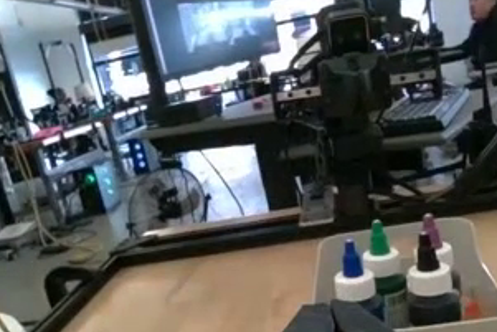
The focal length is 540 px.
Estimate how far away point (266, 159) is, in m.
1.220
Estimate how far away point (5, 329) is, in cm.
114.5
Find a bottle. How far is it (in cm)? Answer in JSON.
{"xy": [354, 281], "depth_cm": 37.6}
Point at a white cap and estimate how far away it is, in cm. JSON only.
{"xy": [426, 283], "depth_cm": 37.2}
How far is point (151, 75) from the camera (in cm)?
126.4
